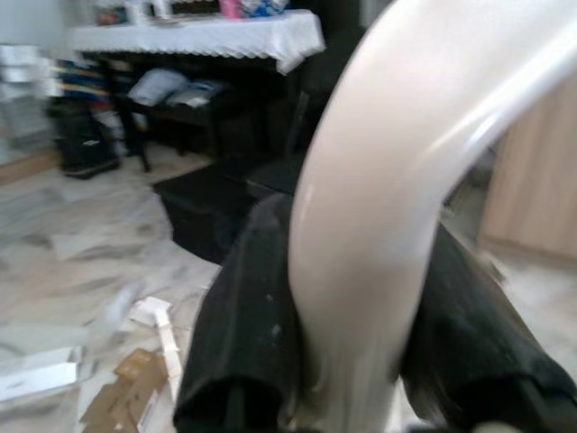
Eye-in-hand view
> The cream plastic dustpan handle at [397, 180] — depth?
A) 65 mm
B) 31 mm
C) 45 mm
A) 65 mm
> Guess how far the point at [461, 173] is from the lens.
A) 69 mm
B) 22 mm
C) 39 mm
A) 69 mm
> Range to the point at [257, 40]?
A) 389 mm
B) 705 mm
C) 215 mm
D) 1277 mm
D) 1277 mm
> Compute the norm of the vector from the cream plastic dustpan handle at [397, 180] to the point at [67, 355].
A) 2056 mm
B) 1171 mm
B) 1171 mm
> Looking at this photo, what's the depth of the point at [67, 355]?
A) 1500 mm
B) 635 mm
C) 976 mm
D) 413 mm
C) 976 mm
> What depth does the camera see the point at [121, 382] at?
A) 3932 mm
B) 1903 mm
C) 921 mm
C) 921 mm
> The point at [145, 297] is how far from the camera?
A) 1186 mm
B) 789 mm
A) 1186 mm
